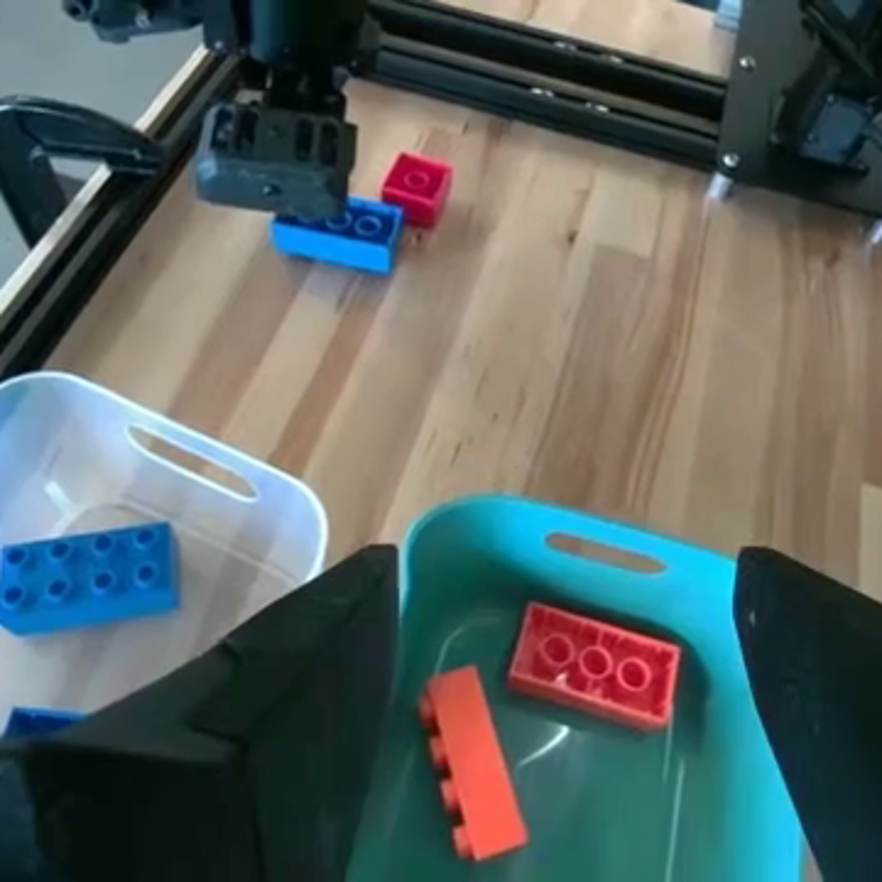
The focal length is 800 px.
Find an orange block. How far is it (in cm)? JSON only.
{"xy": [474, 760], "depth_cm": 28.3}
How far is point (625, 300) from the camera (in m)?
0.441
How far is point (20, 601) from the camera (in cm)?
29.9
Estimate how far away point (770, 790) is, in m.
0.263
